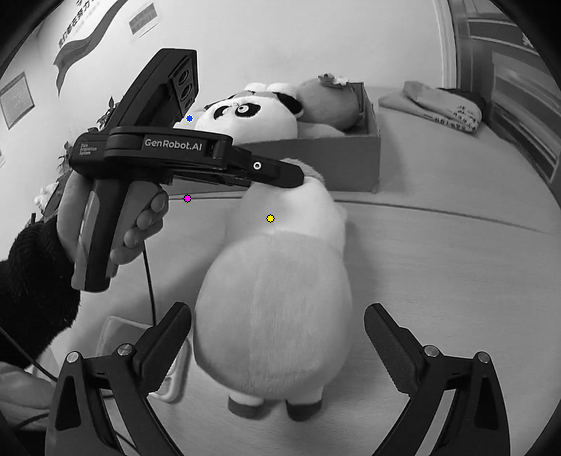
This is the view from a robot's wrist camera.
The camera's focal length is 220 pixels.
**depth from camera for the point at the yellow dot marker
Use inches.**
5.3in

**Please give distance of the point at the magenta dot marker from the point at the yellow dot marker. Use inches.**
10.7in

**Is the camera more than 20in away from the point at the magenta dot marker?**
no

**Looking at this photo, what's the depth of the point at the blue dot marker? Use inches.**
13.8in

